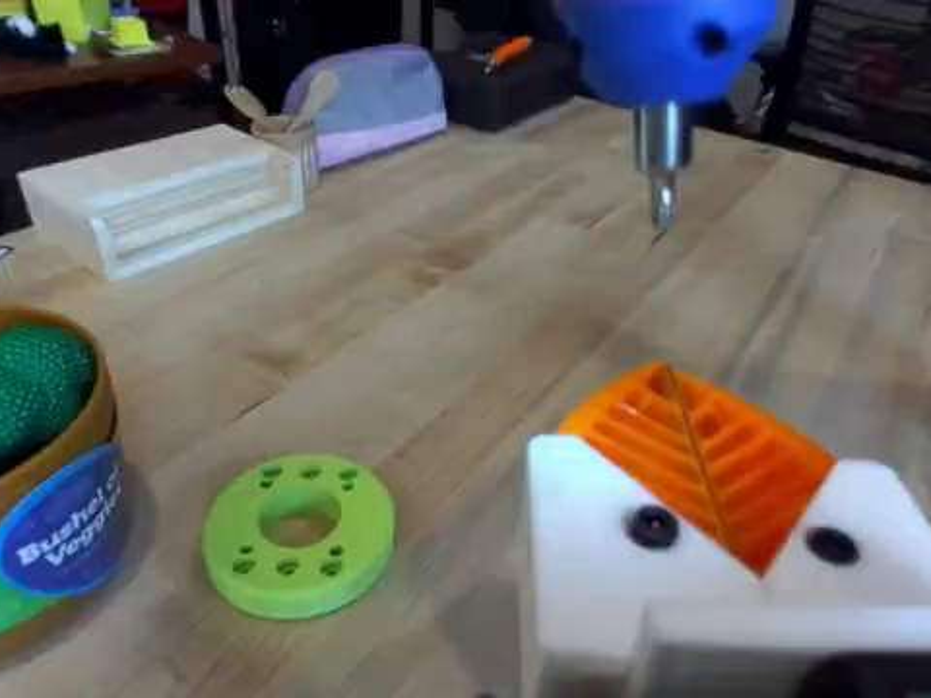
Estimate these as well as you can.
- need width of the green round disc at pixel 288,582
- Approximately 0.09 metres
